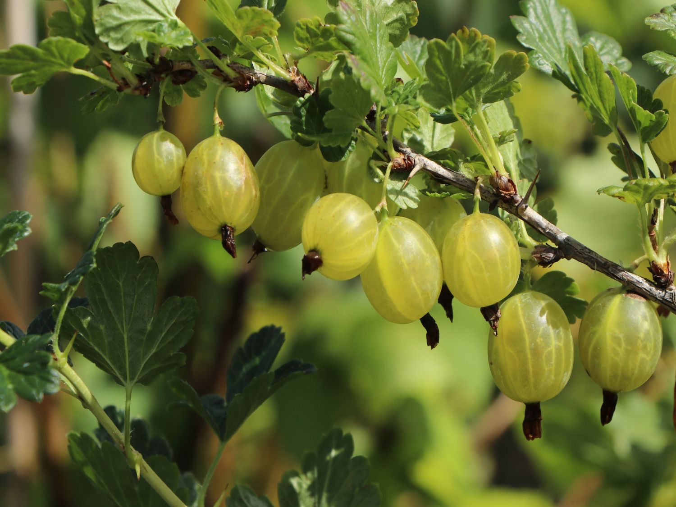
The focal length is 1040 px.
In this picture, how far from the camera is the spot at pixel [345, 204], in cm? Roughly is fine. around 19 centimeters
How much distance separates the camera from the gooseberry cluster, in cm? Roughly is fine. around 19 centimeters
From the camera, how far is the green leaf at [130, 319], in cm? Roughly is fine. around 22 centimeters
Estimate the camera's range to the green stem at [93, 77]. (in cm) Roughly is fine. around 19 centimeters
